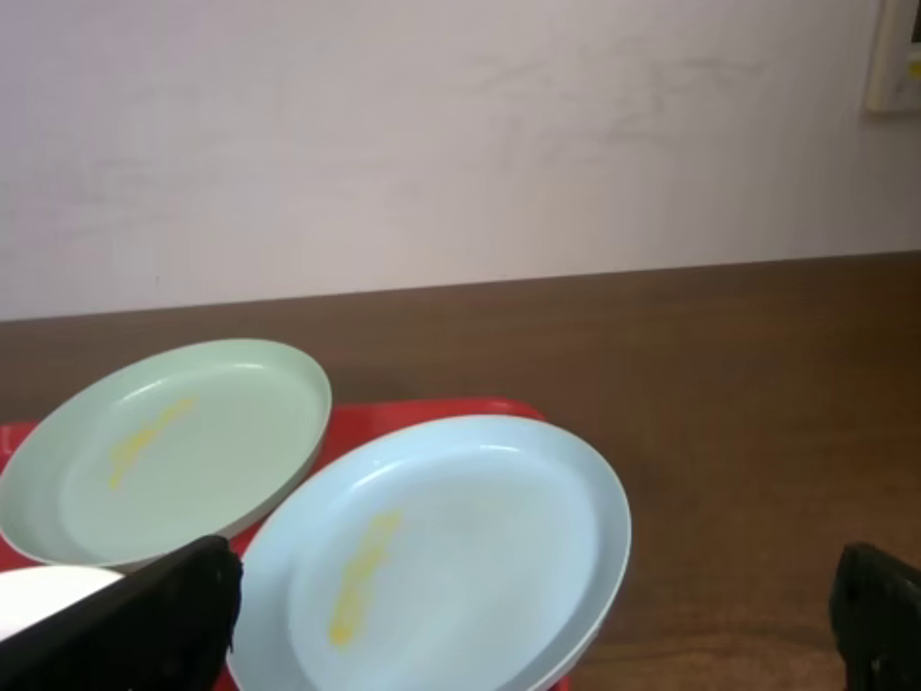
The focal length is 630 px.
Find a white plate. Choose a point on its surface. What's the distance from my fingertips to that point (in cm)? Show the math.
Where the fingertips would meet: pixel (530, 571), depth: about 9.5 cm
White plate: pixel (436, 557), depth: about 30.8 cm
Forward = object depth - fingertip depth = 30.8 - 9.5 = 21.3 cm
Right of the fingertips: about -4.7 cm
Down from the fingertips: about 7.1 cm
Distance = sqrt(forward^2 + right^2 + down^2) = sqrt(21.3^2 + (-4.7)^2 + 7.1^2) = 22.9 cm
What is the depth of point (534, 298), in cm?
59.4
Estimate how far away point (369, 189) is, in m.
0.59
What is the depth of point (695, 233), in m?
0.62
